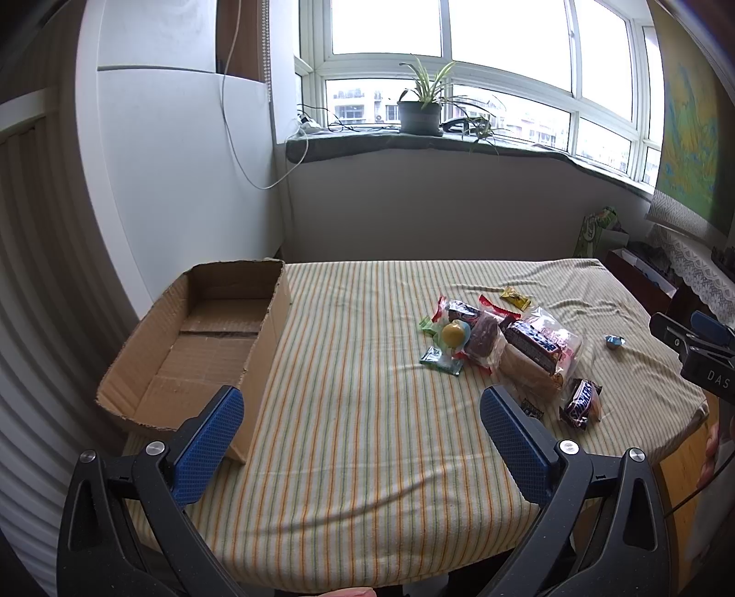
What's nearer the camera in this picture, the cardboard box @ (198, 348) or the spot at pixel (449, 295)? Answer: The cardboard box @ (198, 348).
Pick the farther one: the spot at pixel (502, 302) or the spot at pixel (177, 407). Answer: The spot at pixel (502, 302).
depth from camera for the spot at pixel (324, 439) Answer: 22.8 centimeters.
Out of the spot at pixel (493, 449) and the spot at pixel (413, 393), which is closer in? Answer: The spot at pixel (493, 449).
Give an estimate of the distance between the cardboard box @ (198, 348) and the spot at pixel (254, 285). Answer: 12.1 centimeters.
